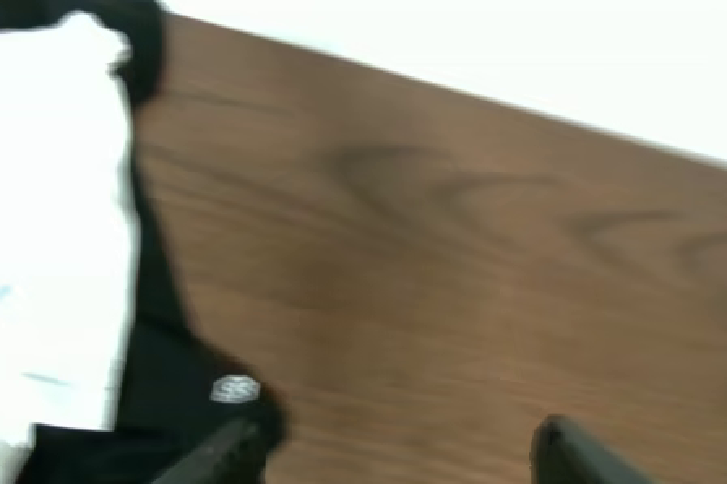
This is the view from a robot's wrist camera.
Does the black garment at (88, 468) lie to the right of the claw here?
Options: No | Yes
No

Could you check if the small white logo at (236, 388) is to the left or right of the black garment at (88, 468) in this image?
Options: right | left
right

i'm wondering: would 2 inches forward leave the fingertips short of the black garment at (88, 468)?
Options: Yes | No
Yes

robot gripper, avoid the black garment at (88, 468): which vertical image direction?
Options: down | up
up

